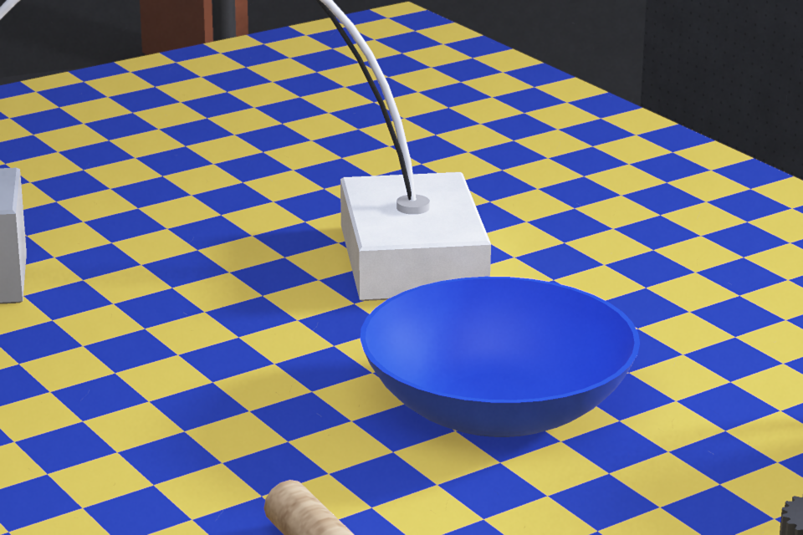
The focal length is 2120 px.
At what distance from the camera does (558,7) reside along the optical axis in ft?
13.863

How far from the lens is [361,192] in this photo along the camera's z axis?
4.559 ft

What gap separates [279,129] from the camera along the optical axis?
1.596 meters

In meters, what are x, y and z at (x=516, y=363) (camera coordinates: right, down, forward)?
(0.067, 0.056, 1.240)

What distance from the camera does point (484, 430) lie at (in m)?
1.141

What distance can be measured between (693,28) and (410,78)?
1.587 metres

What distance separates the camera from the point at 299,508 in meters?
1.056

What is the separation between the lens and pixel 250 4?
4236mm

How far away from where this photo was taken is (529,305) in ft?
4.107

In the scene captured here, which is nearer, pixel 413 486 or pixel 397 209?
pixel 413 486

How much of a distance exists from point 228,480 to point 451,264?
25.7 cm

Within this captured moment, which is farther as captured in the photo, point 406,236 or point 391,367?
point 406,236

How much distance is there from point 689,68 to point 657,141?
1.695 m

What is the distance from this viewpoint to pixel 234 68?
5.637ft

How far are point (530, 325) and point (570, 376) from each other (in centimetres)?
4.6

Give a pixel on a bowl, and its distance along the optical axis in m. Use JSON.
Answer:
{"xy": [499, 353], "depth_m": 1.245}

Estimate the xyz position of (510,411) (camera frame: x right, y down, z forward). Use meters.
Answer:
(0.058, 0.076, 1.121)

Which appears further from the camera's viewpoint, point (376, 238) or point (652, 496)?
point (376, 238)
